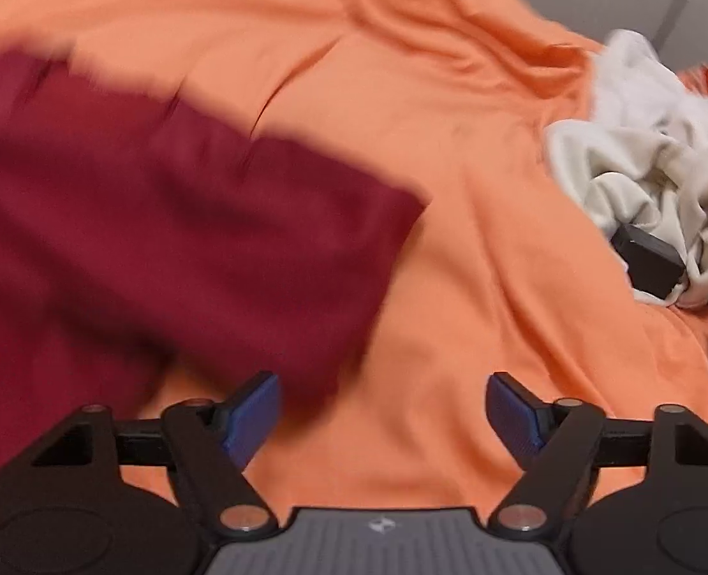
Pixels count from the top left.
Which has the larger distance to the camera, the point at (51, 255) or the point at (21, 349)?
Answer:
The point at (51, 255).
Which has the larger distance to the camera, the point at (384, 505) or the point at (448, 41)?
Answer:
The point at (448, 41).
Which has the larger distance to the camera, the point at (497, 50) or the point at (313, 156)?
Answer:
The point at (497, 50).
depth of the point at (624, 414)
No need to be exact. Say it as you would aloud.
Answer:
Two hundred thirty-one millimetres.
how far the point at (448, 41) from the point at (384, 505)
No need to be exact. Say it as you would aloud.
Answer:
Six hundred nineteen millimetres.
